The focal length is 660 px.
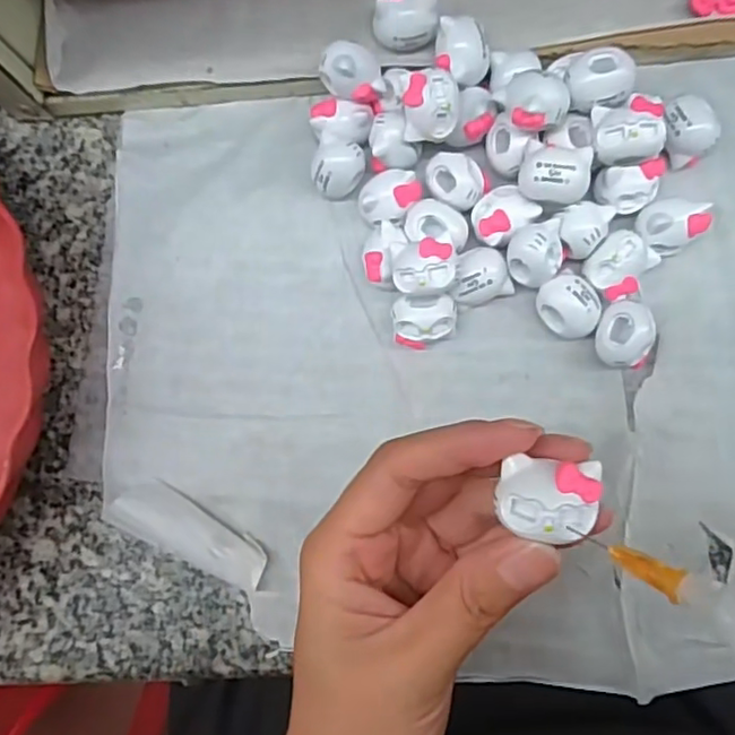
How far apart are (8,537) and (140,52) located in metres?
0.21

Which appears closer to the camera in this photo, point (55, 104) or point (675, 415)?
point (675, 415)

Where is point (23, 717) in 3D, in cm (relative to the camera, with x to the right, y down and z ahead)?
(-31.9, 32.4, 61.3)

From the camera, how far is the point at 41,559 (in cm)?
27.8

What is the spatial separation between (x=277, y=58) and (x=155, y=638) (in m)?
0.24

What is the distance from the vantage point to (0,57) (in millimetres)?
261

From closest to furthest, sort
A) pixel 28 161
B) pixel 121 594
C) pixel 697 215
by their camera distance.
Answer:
pixel 697 215
pixel 121 594
pixel 28 161

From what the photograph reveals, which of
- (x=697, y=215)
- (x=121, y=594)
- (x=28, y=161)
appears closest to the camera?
(x=697, y=215)

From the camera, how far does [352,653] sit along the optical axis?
0.18m

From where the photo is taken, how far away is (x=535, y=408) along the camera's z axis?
259 millimetres

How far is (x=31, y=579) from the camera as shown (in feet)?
0.91

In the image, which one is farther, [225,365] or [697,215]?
[225,365]

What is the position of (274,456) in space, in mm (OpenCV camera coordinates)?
(-38, 36, 270)

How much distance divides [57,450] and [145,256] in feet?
0.30

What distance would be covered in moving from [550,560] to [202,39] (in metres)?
0.25

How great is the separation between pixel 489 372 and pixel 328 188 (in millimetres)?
99

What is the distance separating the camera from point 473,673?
0.828ft

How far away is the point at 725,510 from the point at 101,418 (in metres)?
0.25

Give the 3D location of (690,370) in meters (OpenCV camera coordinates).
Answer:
(0.124, 0.001, 0.255)

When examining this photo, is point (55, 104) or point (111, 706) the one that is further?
point (111, 706)

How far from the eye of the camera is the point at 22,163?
0.30 metres

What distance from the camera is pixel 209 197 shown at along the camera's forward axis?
0.940 feet

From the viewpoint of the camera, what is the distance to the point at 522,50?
0.27 meters
